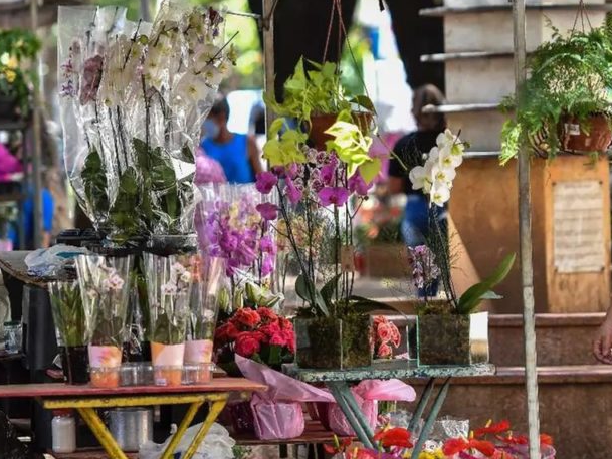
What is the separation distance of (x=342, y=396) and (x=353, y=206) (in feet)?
3.11

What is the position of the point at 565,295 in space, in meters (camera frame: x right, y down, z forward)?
(1.41, 0.36, 17.88)

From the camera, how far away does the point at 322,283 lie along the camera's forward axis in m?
10.8

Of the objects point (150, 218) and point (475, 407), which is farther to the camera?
point (475, 407)

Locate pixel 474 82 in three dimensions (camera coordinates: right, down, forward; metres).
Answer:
(0.94, -0.82, 18.31)

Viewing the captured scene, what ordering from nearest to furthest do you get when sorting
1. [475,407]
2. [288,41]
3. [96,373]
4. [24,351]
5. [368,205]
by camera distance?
[96,373], [24,351], [475,407], [288,41], [368,205]

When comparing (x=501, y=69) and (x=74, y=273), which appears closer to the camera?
(x=74, y=273)

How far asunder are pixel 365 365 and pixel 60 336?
119 cm

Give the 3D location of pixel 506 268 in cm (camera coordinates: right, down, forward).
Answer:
(66, 13, 1070)

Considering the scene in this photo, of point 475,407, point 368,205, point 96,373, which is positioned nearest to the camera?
point 96,373

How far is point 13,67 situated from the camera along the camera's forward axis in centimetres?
2500

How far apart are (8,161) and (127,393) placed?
16.8 meters

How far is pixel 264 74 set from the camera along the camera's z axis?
520 inches

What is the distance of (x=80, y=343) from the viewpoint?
9.66m

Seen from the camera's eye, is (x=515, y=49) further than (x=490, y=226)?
No

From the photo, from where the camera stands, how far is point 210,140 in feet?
84.3

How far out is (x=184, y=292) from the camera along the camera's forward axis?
984 centimetres

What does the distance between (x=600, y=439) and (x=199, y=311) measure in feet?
23.6

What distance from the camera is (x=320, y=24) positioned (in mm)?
26556

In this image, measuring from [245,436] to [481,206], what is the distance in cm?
672

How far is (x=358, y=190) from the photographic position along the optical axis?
10.7 m

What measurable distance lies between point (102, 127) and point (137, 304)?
1327 millimetres

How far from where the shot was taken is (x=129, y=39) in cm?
1113
